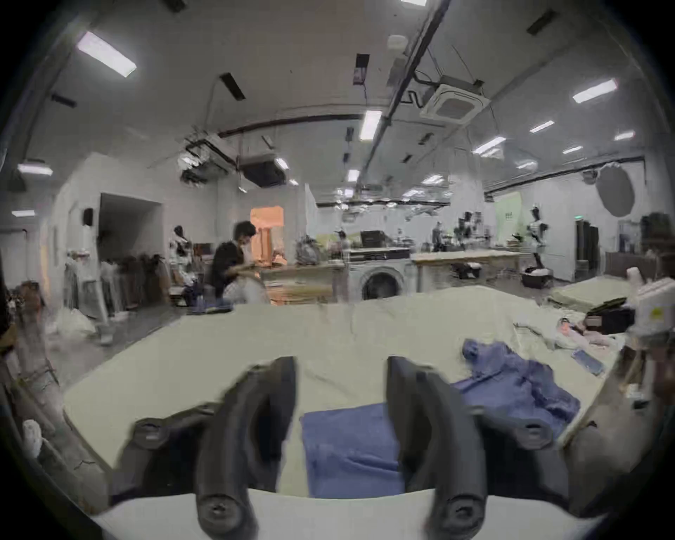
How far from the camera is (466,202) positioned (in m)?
5.798

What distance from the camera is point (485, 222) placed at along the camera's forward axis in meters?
5.758

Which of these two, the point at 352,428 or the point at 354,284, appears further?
the point at 354,284

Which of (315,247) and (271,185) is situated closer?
(315,247)

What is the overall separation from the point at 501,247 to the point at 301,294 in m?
4.916

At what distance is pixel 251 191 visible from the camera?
6311 mm

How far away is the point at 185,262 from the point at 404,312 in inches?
154.02

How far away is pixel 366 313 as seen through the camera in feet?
3.213

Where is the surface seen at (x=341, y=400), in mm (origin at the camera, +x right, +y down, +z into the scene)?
(8, 305, 408)

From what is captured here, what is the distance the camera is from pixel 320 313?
1.034 metres

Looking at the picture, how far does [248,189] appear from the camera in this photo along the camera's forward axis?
20.652 ft

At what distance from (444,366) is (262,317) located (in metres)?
0.849

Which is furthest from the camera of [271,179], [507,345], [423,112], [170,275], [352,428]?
[271,179]

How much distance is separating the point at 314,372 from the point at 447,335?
0.494 meters

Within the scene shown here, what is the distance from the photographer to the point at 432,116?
2755 millimetres

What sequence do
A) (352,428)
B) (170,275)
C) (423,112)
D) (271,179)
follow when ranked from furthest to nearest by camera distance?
(271,179) → (170,275) → (423,112) → (352,428)

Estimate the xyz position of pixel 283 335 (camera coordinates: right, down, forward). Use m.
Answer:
(-0.219, 0.260, 0.761)

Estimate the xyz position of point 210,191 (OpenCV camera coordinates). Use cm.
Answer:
(-420.4, -260.8, 544.3)

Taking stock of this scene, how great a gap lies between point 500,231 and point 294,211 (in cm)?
635.6

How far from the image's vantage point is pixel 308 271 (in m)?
1.813

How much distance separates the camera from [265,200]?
251.64 inches

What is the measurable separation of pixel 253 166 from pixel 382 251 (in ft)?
16.311

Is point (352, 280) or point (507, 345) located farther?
point (352, 280)
